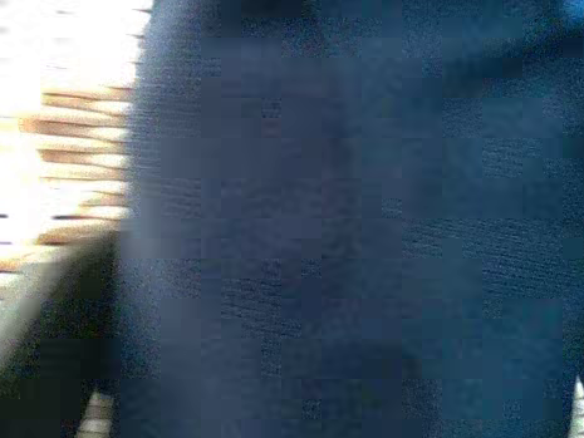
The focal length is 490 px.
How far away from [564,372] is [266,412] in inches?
1.98

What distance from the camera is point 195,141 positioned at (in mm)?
79

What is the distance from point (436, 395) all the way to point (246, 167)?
1.91 inches

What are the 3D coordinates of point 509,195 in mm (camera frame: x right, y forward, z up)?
(35, 80, 4)

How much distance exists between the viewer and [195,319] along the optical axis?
0.268 ft

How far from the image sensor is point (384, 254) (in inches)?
3.14

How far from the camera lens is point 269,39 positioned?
0.078m

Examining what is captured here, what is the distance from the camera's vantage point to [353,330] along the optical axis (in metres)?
0.081

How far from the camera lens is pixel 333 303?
0.081 m

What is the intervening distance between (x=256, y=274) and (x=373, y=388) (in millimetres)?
27

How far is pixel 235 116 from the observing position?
78 millimetres

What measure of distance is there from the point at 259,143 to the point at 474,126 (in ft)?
0.112

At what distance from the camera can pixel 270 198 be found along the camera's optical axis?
0.079 m

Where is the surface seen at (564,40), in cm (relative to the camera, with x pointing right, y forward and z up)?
(4.5, 8.1, 2.9)

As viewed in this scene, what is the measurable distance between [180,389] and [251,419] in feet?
0.043

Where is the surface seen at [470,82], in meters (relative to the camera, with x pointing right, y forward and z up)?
(0.028, 0.078, 0.022)

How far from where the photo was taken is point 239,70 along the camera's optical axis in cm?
7.8

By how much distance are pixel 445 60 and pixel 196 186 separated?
44 millimetres
